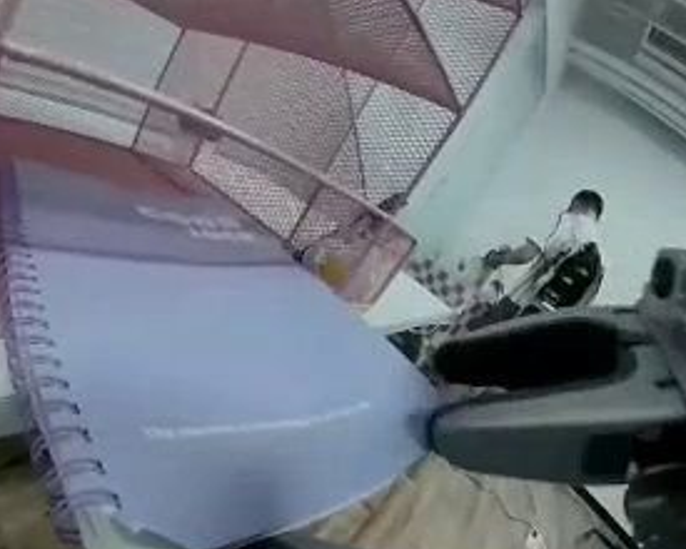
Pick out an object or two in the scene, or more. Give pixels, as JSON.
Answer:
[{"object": "lavender spiral notebook", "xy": [203, 370]}]

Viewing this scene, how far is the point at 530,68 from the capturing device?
2306 millimetres

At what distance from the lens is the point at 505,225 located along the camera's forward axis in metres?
2.996

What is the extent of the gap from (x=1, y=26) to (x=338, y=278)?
262mm

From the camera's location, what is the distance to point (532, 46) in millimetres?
2115

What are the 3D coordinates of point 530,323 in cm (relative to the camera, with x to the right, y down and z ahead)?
(9.4, 2.2, 18.9)

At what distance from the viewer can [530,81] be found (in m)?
2.435

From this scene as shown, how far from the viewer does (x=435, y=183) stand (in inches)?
83.31

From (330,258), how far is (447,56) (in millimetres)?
159

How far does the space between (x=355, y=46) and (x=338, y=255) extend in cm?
14.3

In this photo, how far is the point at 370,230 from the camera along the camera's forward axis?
28.9 centimetres

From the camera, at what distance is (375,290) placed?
0.341 metres

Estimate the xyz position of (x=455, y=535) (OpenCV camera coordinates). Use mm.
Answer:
(541, 1079, 1421)

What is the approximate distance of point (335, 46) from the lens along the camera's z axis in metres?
0.236
